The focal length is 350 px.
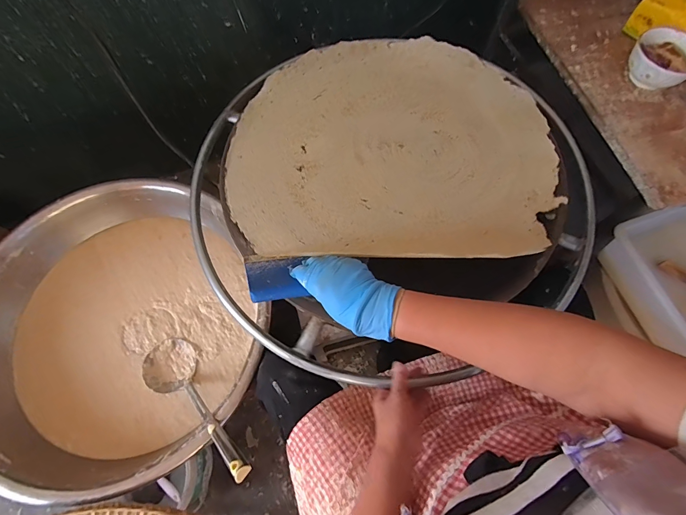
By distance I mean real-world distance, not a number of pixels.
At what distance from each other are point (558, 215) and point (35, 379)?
1033mm

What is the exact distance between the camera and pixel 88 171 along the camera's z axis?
1118mm

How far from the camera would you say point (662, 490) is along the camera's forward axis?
19.7 cm

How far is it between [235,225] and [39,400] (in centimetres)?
56.8

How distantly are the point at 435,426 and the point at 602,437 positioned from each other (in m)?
0.30

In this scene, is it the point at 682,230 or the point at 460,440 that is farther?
the point at 682,230

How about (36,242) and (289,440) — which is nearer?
(289,440)

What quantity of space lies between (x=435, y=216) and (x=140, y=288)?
0.67 metres

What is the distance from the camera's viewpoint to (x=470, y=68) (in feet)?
2.19

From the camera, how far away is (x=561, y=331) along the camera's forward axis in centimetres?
31.6

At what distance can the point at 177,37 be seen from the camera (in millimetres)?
885

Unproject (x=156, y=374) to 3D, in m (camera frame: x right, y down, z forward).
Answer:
(-0.393, 0.245, 0.730)

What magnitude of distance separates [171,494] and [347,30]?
129.9 cm

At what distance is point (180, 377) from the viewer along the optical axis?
0.73 meters

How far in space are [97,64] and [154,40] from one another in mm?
153

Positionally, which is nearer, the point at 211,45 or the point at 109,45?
the point at 109,45

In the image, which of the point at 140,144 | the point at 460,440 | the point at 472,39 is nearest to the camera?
the point at 460,440

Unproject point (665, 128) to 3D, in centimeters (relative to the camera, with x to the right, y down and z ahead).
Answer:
(61.0, -24.5, 65.5)

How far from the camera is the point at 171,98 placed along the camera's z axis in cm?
102.7

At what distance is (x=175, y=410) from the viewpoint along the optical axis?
70.0cm

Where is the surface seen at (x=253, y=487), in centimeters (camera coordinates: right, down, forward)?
(-23.8, 61.0, 92.1)

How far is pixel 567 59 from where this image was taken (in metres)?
0.74

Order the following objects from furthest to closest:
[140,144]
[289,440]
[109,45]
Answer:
[140,144]
[109,45]
[289,440]
